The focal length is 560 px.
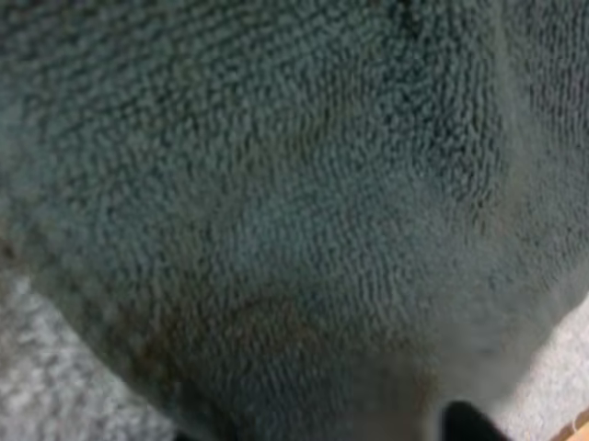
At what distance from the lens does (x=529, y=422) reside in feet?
0.57

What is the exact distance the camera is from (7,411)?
0.10 metres

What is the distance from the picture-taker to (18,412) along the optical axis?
10.0 centimetres

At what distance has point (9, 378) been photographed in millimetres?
98
